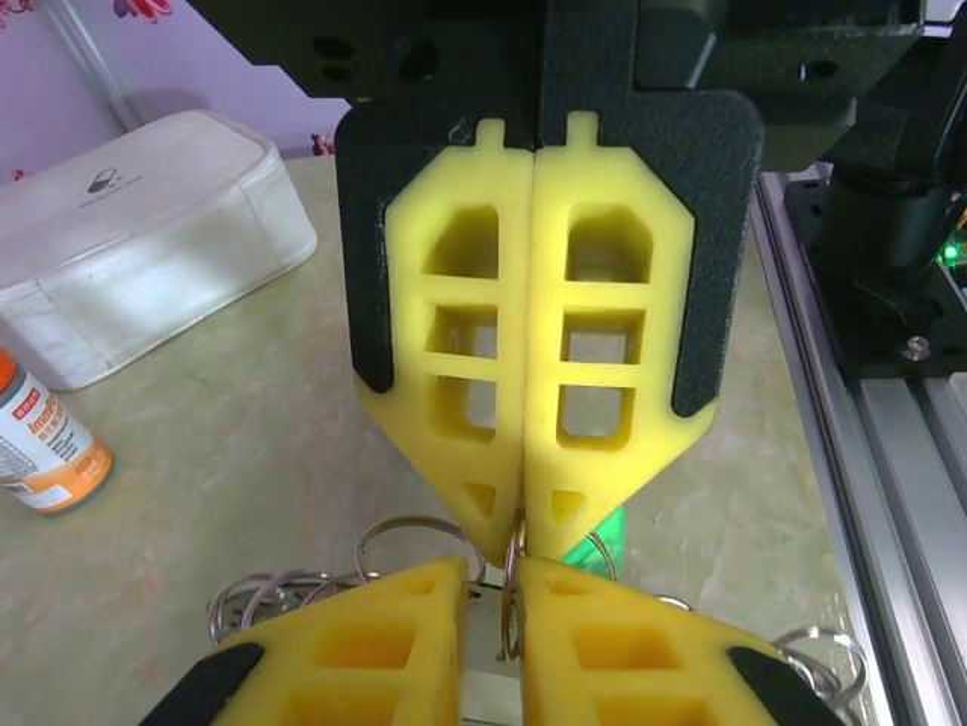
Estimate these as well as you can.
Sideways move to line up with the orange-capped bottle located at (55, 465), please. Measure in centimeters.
left 25.7cm

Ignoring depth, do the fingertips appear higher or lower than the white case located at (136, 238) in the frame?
lower

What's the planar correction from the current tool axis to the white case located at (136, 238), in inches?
left 10.3in / down 2.3in

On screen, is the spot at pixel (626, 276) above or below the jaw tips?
above

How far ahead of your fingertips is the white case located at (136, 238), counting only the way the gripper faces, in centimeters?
approximately 34.8cm

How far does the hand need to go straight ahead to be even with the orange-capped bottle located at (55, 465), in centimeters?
approximately 19.9cm

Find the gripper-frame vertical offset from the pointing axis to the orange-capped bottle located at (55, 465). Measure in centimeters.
down 14.9cm

